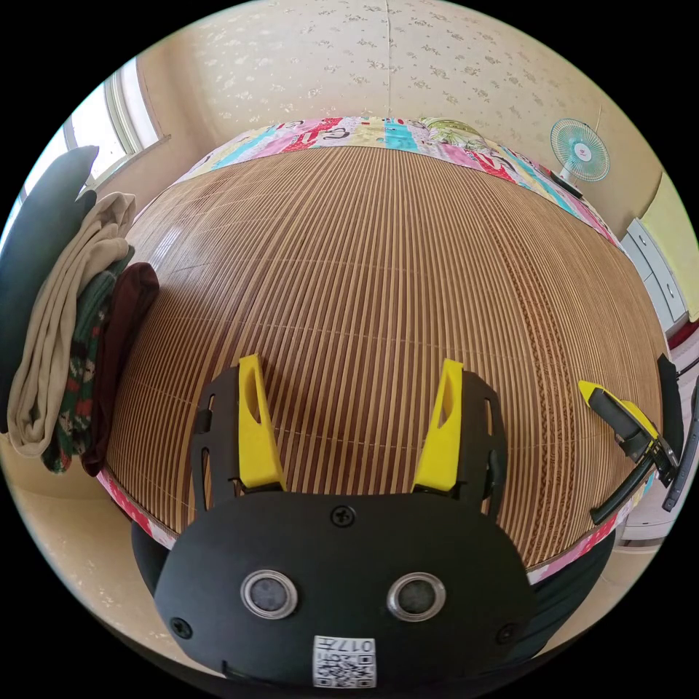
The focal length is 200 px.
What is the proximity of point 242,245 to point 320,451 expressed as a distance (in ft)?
0.954

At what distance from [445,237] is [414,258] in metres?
0.080

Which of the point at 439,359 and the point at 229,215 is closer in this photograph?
the point at 439,359

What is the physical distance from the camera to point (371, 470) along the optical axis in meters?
0.146

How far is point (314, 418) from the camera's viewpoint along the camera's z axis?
162mm

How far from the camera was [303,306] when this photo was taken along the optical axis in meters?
0.204

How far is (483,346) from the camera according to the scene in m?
0.186

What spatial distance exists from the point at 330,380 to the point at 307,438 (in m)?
0.052

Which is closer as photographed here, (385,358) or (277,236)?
(385,358)

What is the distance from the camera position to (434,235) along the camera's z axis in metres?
0.252

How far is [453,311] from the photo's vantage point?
20.1 centimetres

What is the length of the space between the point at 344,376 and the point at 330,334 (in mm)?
42

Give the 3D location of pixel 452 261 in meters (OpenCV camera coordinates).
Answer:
(0.128, -0.122, 0.231)

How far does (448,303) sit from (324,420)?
172 mm

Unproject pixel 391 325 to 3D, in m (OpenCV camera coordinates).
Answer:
(0.037, -0.030, 0.194)

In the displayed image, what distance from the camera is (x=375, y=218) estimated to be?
0.264 meters

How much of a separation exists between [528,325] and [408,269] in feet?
0.544

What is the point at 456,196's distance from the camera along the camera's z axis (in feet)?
1.021

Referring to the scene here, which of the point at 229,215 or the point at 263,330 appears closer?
the point at 263,330

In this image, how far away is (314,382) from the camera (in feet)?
0.568

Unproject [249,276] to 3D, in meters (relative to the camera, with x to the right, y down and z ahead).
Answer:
(-0.128, -0.099, 0.224)
